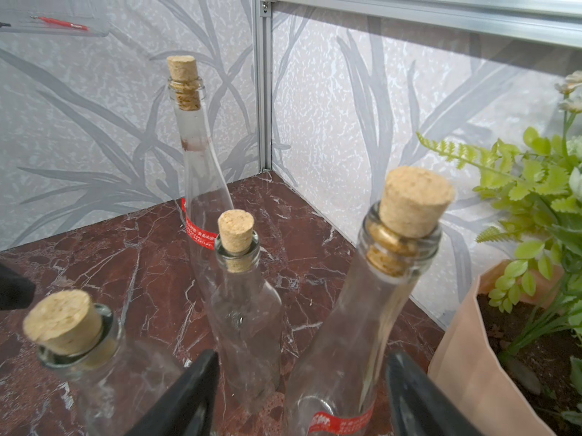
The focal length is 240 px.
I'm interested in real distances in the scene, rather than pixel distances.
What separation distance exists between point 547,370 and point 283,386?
0.975 feet

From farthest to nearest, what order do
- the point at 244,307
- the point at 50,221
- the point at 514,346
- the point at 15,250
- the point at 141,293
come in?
the point at 50,221 > the point at 15,250 > the point at 141,293 > the point at 514,346 > the point at 244,307

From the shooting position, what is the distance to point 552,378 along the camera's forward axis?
0.234m

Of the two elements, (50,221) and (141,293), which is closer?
(141,293)

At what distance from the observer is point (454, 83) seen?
0.311 meters

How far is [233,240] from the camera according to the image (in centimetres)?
15.5

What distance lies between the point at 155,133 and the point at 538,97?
66.4 centimetres

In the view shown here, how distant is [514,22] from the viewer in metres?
0.222

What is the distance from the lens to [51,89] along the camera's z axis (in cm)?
45.5

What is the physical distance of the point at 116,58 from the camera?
0.478 metres

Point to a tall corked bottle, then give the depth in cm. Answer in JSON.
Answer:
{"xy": [372, 301], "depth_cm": 10.9}

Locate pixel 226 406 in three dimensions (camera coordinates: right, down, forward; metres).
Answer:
(-0.082, 0.225, 0.317)

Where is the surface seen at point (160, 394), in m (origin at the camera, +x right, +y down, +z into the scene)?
(-0.084, 0.106, 0.161)

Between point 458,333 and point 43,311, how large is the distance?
12.53 inches

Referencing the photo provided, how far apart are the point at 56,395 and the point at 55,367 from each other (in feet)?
1.042

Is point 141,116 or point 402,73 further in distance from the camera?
point 141,116

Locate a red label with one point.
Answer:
[339, 423]

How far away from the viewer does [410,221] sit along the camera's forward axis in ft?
0.258

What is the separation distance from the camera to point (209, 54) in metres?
0.555
